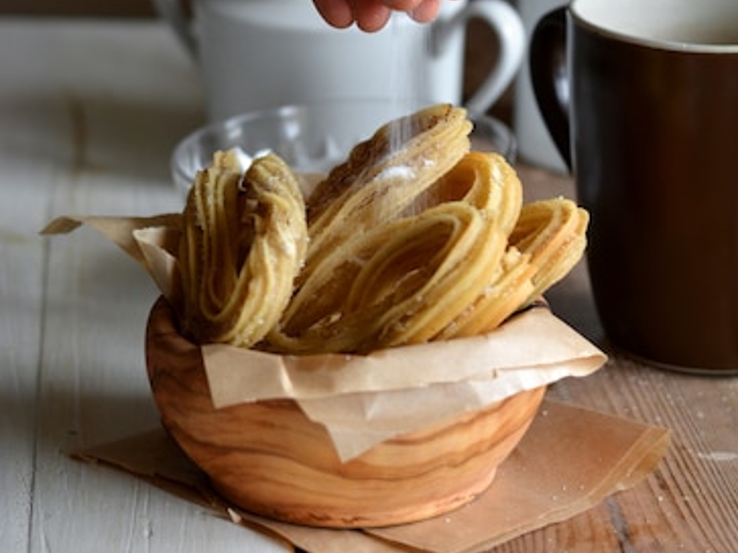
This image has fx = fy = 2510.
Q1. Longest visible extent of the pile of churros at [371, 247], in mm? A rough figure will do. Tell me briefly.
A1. Roughly 123 millimetres.

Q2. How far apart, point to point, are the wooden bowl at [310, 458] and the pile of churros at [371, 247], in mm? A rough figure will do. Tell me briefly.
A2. Estimated: 71 millimetres.

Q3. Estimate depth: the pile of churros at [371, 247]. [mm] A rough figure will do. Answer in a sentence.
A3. I'd estimate 760 millimetres.

